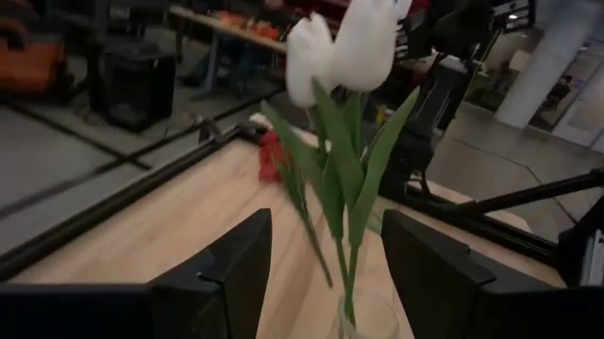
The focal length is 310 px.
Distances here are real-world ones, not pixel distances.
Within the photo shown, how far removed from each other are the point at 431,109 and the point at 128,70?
7.178ft

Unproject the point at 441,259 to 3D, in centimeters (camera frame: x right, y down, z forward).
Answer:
(3.2, 2.0, 7.0)

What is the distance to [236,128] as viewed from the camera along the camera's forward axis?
0.722 metres

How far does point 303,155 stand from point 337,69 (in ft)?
0.182

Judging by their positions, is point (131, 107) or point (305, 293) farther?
point (131, 107)

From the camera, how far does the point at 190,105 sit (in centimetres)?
300.5

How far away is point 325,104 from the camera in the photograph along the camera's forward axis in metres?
0.163

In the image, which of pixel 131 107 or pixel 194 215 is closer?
pixel 194 215

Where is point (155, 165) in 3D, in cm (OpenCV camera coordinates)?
(-98.8, -4.7, 202.0)

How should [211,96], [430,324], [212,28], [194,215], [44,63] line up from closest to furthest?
[430,324] → [194,215] → [44,63] → [212,28] → [211,96]

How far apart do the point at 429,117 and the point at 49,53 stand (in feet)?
8.878

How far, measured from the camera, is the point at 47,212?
1.453 metres

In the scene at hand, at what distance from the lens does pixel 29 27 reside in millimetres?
2108

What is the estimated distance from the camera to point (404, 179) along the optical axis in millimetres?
657

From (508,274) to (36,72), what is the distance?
2.974 metres

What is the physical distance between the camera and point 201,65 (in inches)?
138.49

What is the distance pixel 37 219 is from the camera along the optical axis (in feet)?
4.612
